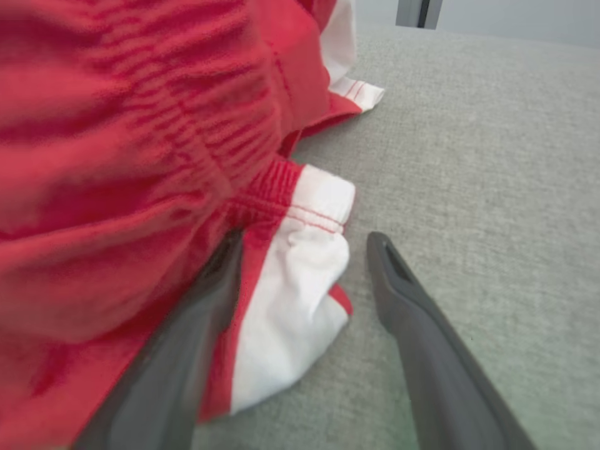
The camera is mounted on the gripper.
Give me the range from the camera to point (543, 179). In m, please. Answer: 0.117 metres
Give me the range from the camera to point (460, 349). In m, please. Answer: 0.063 metres
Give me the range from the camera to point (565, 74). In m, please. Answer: 0.169 metres
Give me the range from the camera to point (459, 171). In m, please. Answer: 0.122 metres
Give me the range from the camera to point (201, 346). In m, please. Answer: 0.071 metres
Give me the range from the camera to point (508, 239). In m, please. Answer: 0.103 metres
